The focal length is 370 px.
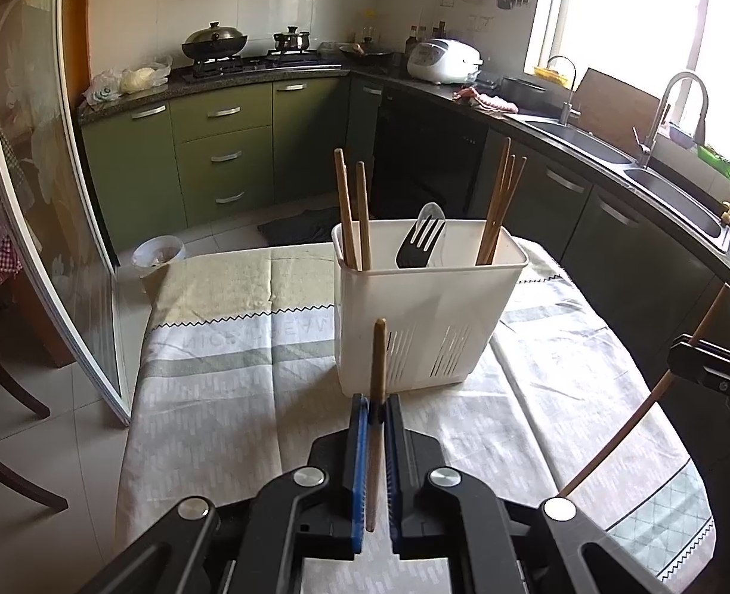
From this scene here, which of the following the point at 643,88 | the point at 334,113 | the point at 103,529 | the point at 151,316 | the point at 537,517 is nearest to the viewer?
the point at 537,517

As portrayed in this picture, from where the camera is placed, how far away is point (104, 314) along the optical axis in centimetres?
112.1

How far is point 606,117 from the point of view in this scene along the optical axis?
1071 mm

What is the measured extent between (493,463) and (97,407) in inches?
51.07

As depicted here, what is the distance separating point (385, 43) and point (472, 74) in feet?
2.548

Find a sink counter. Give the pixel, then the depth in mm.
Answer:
(646, 164), 945 mm

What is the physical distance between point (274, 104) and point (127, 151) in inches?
27.36

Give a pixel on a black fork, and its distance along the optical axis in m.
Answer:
[420,242], 0.284 m

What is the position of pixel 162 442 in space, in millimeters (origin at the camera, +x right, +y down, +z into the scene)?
(-189, 132, 284)

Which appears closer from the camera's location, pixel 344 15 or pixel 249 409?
pixel 249 409

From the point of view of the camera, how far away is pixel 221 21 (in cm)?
147.0

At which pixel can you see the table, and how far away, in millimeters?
(234, 379), 347 millimeters

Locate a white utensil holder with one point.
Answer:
(428, 319)

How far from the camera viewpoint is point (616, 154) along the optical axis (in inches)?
40.23

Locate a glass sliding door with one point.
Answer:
[37,176]

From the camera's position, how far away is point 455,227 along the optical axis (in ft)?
0.972

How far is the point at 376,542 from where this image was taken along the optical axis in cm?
24.1

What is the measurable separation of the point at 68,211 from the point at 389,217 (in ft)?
4.545

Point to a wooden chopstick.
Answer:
[377,367]

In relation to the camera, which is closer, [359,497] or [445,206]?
[359,497]

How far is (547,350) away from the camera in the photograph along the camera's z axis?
0.408m

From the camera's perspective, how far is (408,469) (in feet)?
0.271

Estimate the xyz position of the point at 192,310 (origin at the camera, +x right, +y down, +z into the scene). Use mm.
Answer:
(-209, 15, 411)
